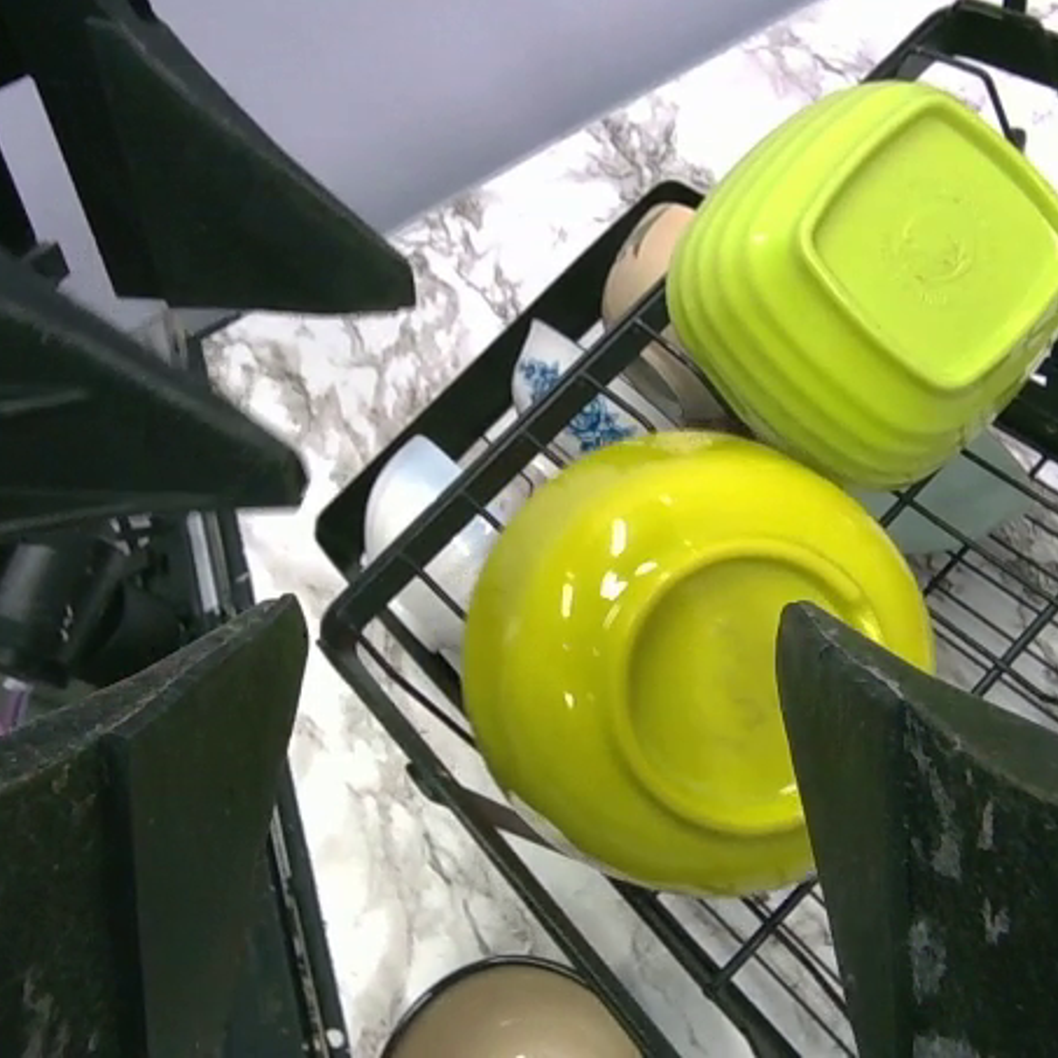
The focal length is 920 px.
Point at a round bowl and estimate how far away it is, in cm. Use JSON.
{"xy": [638, 585], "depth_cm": 18.8}
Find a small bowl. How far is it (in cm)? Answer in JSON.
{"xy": [507, 1005], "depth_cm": 37.4}
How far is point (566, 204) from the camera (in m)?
0.641
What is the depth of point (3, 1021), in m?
0.072
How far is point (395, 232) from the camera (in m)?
0.718
